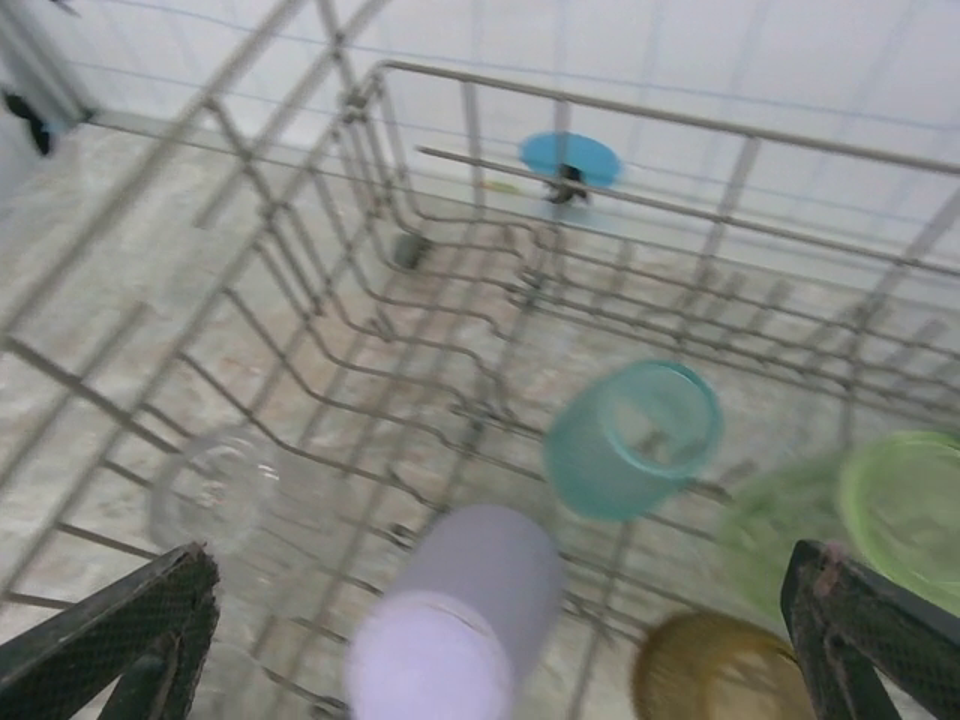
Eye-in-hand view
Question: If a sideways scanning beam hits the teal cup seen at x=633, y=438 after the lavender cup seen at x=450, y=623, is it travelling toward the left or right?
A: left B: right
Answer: B

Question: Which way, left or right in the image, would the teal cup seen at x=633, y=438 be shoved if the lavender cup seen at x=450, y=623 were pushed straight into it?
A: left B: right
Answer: B

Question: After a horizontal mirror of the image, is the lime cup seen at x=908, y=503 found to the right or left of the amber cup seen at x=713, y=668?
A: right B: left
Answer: B

